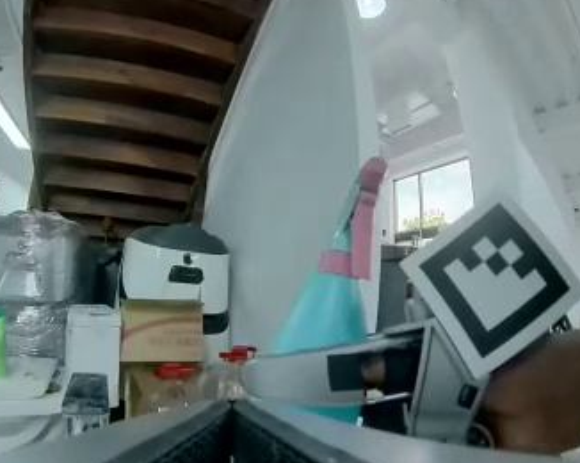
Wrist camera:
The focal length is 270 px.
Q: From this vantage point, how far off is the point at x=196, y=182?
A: 196.3 centimetres
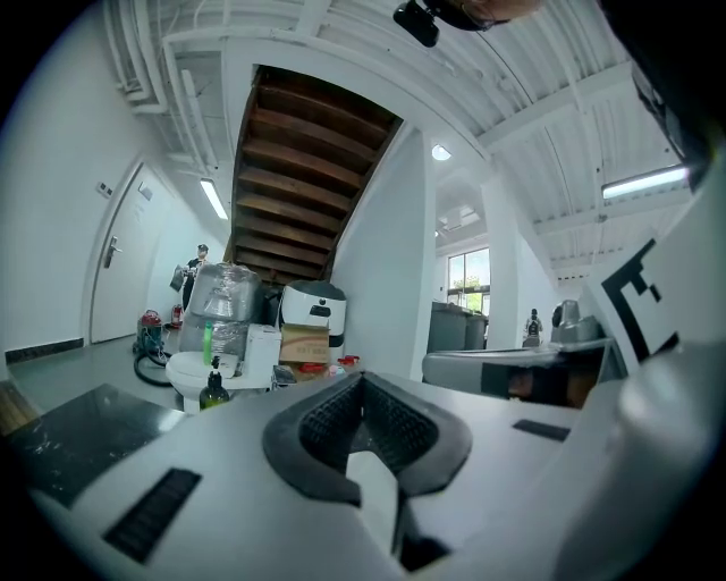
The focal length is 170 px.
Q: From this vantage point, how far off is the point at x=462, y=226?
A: 514.2 centimetres
